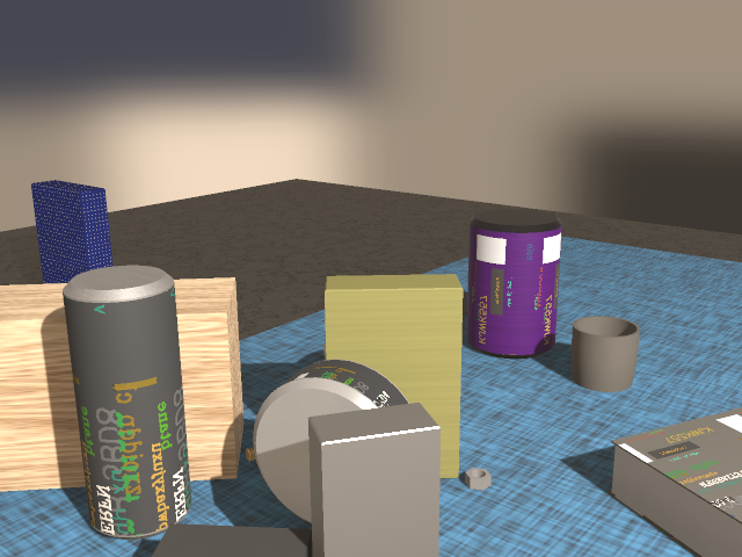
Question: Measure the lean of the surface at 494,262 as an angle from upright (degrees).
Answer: 0

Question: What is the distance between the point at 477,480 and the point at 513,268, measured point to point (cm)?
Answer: 21.5

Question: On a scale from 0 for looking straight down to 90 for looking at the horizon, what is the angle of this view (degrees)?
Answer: 74

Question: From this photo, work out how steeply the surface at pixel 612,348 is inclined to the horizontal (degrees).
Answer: 90

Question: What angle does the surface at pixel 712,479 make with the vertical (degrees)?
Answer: 90

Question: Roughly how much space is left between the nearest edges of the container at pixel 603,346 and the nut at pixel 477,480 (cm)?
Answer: 15.6

